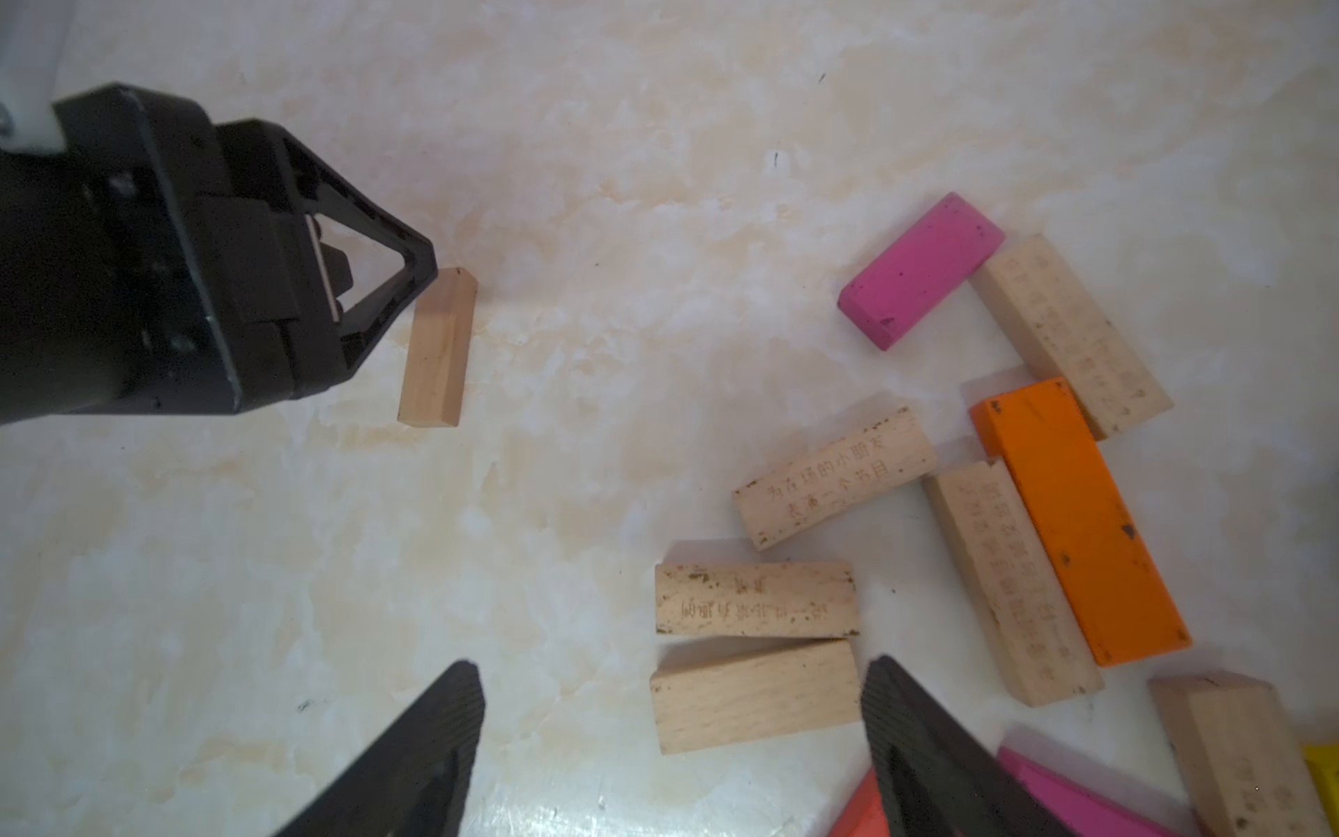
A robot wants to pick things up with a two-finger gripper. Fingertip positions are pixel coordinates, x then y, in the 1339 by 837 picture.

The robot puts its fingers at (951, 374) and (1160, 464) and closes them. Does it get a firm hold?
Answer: Yes

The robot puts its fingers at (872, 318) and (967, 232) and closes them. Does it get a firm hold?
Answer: No

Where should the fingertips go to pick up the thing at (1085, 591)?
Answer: [[969, 378], [1130, 462]]

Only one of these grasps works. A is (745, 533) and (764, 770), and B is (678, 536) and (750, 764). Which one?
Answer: B

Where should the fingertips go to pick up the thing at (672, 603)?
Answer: [[702, 526], [810, 760]]

